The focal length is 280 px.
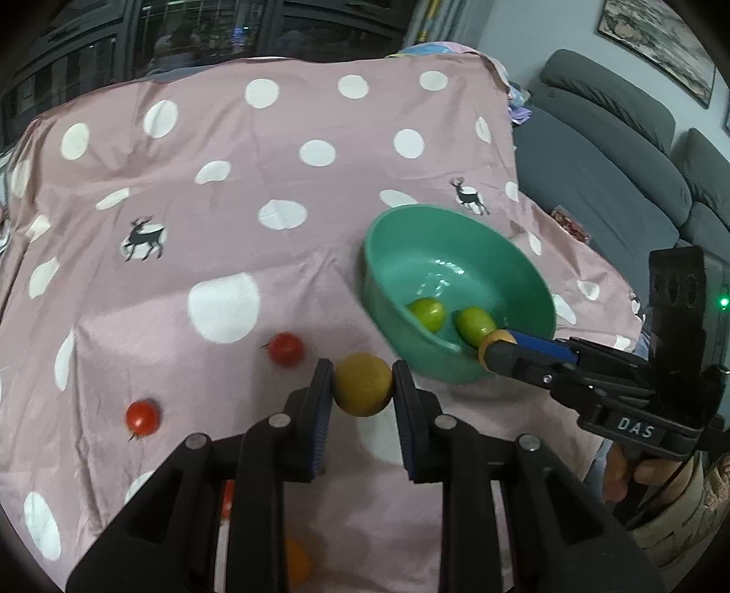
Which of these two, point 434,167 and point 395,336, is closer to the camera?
point 395,336

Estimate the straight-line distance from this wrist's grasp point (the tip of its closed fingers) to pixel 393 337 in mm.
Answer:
97

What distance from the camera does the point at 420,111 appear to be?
51.8cm

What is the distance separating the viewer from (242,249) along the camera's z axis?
30.3cm

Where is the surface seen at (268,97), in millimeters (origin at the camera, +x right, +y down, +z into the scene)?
(-188, -389, 415)

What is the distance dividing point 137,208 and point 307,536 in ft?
1.527

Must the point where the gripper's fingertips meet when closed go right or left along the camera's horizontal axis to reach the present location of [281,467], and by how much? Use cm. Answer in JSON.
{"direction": "left", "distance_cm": 2.3}

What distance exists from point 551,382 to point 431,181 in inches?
20.45

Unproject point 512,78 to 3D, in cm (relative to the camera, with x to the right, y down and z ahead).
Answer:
(64.0, -96.3, 81.0)

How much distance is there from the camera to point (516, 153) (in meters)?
0.629

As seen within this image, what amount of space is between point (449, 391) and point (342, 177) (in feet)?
1.285

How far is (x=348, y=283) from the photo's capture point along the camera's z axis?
26.6 cm

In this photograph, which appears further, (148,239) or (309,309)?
(148,239)

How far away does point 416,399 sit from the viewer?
9.1 cm

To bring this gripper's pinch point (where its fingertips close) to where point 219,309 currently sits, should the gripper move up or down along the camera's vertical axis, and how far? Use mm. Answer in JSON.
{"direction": "up", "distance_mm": 25}

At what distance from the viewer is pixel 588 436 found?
0.733ft

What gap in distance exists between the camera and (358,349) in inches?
8.92

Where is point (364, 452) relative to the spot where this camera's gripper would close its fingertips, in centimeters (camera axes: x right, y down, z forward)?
(-0.1, 7.8, 5.4)

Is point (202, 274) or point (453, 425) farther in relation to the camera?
point (202, 274)

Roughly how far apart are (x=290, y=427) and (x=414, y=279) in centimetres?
26.9

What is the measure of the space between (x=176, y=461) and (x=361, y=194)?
0.445 metres

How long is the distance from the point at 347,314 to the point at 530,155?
739 millimetres

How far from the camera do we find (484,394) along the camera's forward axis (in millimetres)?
242

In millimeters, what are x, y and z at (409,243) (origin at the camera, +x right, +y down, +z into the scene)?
(50, -65, 323)

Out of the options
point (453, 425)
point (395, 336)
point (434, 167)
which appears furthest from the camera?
point (434, 167)

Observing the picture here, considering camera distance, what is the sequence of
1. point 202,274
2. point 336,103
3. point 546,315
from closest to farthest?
point 546,315 < point 202,274 < point 336,103

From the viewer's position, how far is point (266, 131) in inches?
17.18
